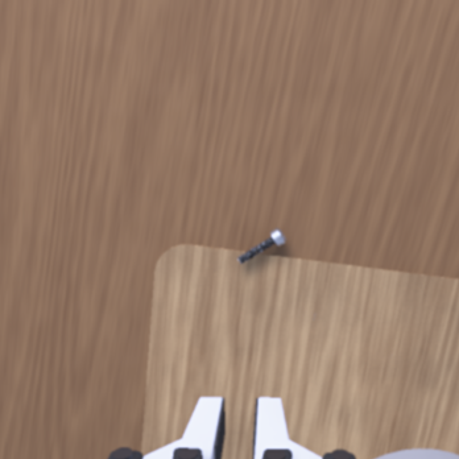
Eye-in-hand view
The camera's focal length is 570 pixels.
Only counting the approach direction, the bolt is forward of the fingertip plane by 9.9 centimeters.
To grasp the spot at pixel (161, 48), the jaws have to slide left.
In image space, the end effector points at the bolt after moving up.
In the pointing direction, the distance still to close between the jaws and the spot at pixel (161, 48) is 10.4 centimeters.
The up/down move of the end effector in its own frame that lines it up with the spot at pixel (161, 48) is 10.5 centimeters up.
